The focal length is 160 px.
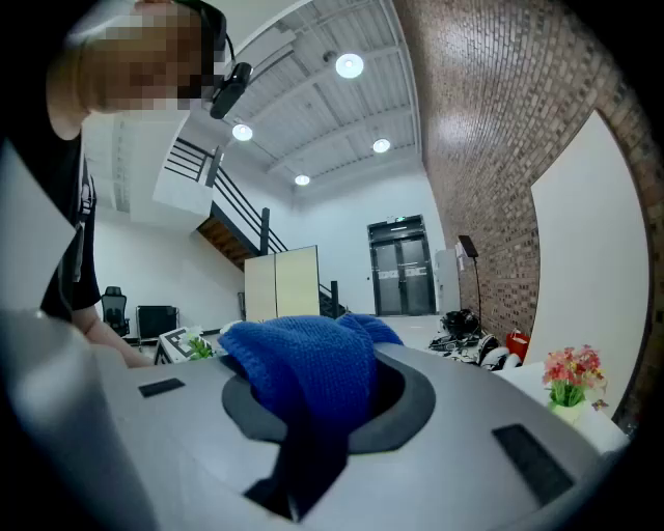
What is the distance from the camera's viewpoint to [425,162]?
167.54 inches

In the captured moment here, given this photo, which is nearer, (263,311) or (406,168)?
(263,311)

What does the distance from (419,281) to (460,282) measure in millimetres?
1526

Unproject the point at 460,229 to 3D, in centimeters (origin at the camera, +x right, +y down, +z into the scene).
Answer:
(276.1, -67.5, 281.2)

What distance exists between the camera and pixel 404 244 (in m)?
4.995

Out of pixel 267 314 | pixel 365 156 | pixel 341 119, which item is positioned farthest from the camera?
pixel 365 156

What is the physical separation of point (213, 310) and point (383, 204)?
620.8 cm

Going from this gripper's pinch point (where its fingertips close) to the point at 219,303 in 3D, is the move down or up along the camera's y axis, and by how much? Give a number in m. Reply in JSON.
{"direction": "down", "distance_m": 1.082}

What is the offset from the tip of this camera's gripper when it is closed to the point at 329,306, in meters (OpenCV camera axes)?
(-0.093, 1.387, 4.715)

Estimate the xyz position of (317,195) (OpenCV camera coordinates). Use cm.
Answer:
(-63.6, -285.6, 652.7)

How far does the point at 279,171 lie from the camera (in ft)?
19.217

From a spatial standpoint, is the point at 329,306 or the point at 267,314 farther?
the point at 329,306

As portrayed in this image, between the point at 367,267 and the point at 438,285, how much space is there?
234.8 centimetres

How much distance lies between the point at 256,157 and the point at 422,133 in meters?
5.698

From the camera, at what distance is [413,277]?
4.774 meters

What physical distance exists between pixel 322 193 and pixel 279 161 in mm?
2178

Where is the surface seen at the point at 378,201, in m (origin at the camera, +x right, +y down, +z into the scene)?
(1.654, -2.149, 5.370)

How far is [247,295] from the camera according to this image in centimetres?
300.9

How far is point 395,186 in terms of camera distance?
511.3cm

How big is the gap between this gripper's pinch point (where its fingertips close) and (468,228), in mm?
3487

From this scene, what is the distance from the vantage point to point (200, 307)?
3.108 meters

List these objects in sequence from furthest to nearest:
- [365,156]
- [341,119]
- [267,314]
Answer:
[365,156] → [341,119] → [267,314]

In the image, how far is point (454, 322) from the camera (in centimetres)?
247.1

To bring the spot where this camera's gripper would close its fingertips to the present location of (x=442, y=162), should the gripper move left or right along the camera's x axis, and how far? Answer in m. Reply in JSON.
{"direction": "right", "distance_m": 2.538}

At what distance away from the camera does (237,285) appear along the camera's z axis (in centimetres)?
414.8

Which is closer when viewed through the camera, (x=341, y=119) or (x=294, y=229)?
(x=341, y=119)

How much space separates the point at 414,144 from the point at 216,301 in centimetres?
833.2
